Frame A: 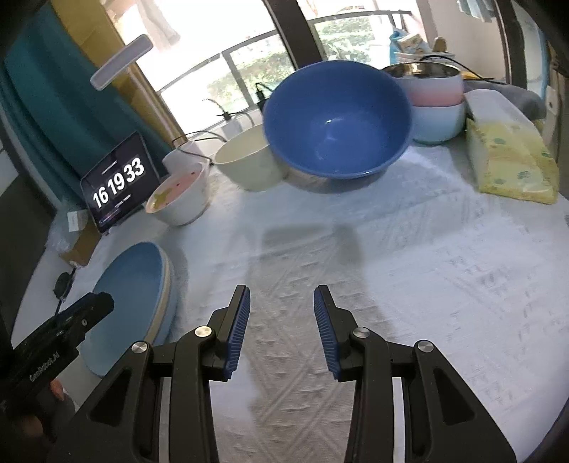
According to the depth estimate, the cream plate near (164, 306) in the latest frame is 184 mm from the camera.
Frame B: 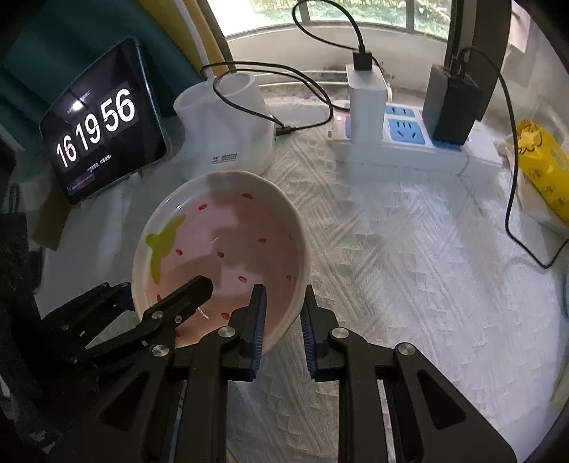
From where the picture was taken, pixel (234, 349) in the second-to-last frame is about 76 mm away.
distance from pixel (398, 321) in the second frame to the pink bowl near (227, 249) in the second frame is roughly 138 mm
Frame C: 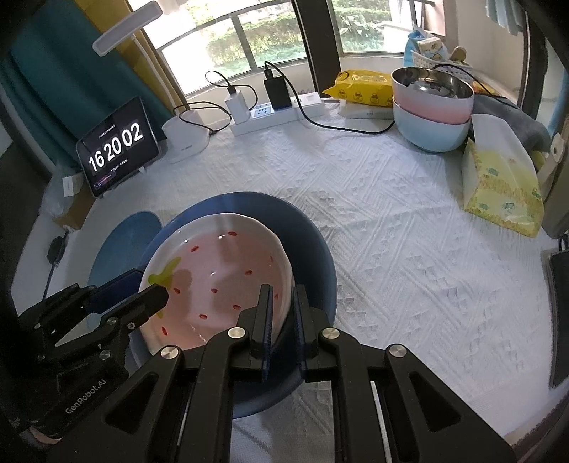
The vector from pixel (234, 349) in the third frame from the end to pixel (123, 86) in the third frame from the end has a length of 554 mm.
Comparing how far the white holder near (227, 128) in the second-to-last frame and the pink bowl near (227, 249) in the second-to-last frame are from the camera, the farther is the white holder.
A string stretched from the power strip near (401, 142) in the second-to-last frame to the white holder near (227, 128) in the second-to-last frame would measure 162 mm.
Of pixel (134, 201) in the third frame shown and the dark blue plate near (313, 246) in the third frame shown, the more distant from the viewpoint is pixel (134, 201) in the third frame shown.
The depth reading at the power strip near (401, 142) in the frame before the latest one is 159 mm.
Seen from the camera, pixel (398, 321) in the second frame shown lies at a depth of 131 mm.
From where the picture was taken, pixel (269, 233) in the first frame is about 243 mm away.
